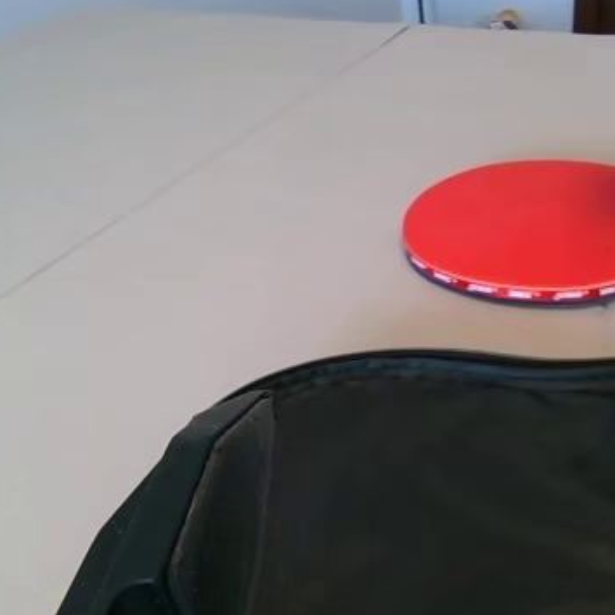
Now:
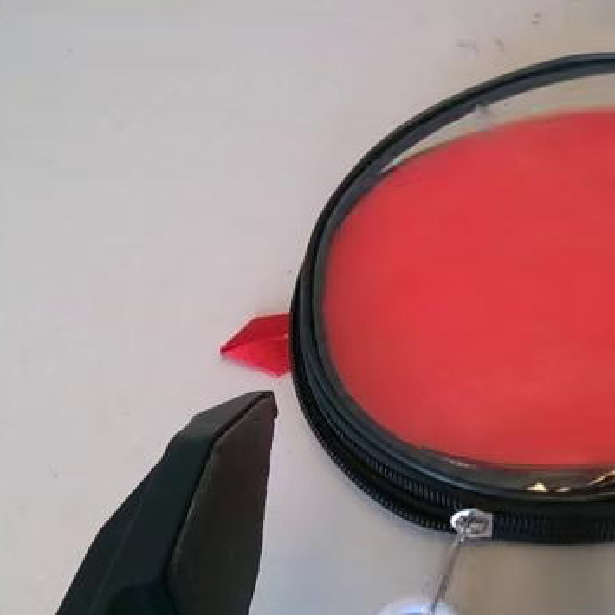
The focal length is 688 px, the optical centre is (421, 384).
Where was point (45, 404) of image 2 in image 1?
hidden
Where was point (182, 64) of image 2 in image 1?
[332, 244]
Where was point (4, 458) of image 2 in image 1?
hidden
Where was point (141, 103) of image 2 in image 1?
[295, 270]
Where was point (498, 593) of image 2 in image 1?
out of view
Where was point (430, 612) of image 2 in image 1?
out of view
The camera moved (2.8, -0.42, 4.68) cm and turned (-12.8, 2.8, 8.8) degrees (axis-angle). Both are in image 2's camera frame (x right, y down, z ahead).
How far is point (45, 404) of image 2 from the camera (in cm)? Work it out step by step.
Match in image 1: hidden, so can't triangulate
Depth by eye ~ 24.6 cm
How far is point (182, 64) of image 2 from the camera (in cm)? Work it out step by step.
Match in image 1: (332, 244)
Lens distortion: small
With the camera's turn undone = (332, 244) rotated by (12.8, -2.8, -8.8) degrees = (255, 92)
Shift in x = 255 - 182 = 73 px
Pixels from centre = 255 - 421 = -166 px
Depth = (focal length * move right - pixels from centre * move ahead) / shift = (688 * 2.8 - (-166) * 4.68) / 73 = (1926.4 - (-776.88)) / 73 = 2703.28 / 73 = 37.0 cm
